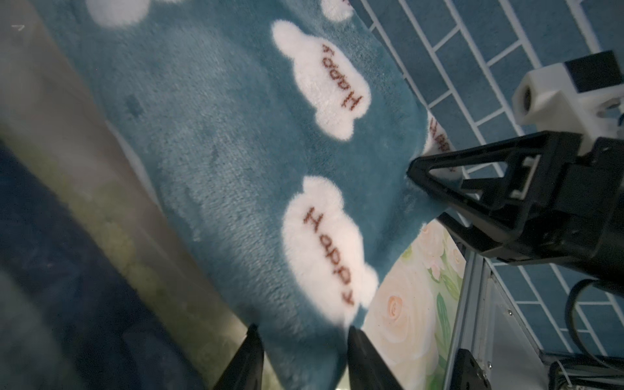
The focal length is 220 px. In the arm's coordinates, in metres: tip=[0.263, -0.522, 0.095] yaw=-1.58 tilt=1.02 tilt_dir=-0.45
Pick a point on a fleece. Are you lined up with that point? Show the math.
Fleece: at (263, 111)
Spot straight below the gripper: (306, 329)
Offset right in the image ≈ -0.034 m
Offset up in the image ≈ 0.090 m
Image right, in the arm's axes = (cos(yaw), sin(yaw)) = (cos(-1.58), sin(-1.58)) = (-0.009, -1.000)
Image up, in the arm's axes = (-sin(yaw), cos(yaw)) = (1.000, -0.009)
Move = offset right × image right + offset up × image up = -0.034 × (-0.009, -1.000) + 0.090 × (1.000, -0.009) = (0.090, 0.033) m
New position = tip + move = (0.263, -0.522) + (0.090, 0.033) = (0.353, -0.489) m
Length of the move = √(0.090² + 0.033²) = 0.096 m
Lined up (within 0.02 m)? 0.096 ≥ 0.02, so no
